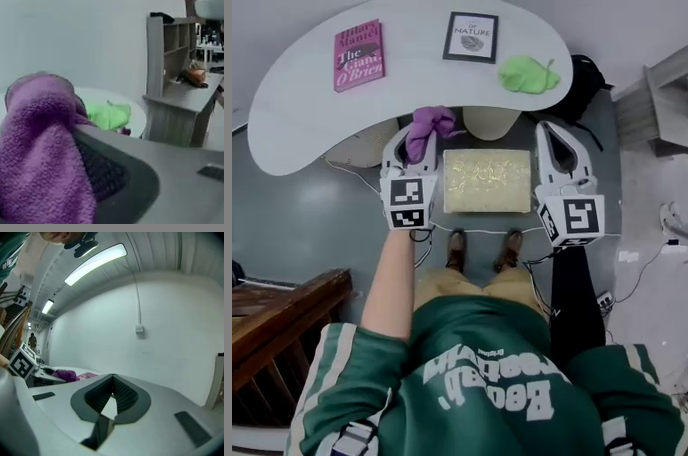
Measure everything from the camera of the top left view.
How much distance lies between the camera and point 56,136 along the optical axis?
9.4cm

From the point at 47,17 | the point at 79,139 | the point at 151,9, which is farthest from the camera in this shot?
the point at 151,9

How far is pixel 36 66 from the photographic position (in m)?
0.665

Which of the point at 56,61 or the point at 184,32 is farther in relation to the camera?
the point at 184,32

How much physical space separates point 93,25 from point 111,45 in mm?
192

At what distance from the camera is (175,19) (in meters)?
1.356

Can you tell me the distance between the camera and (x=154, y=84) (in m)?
1.393

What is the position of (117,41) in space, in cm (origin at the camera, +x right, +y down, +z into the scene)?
(5.5, -42.6, 100.3)

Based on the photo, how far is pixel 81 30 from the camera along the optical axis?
0.772 meters

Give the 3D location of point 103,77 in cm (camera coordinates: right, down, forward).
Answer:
(-4.6, -20.3, 100.8)

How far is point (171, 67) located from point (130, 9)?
88.3 centimetres

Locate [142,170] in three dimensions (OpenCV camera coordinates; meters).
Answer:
(0.014, 0.025, 0.079)

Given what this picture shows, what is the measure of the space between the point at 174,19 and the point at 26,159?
146.7cm

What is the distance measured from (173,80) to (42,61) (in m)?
1.424

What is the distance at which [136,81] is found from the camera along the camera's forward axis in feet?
4.274

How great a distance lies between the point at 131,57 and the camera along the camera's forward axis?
3.834 ft

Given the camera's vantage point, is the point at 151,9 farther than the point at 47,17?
Yes

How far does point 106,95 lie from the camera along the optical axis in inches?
25.40

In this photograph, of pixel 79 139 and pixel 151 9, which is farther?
pixel 151 9

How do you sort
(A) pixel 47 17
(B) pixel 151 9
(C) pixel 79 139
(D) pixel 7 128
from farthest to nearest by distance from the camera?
(B) pixel 151 9
(A) pixel 47 17
(C) pixel 79 139
(D) pixel 7 128

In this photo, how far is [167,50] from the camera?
141.9 cm

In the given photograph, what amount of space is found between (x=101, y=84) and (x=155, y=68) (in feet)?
1.753

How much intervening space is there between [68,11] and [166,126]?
1.183 m
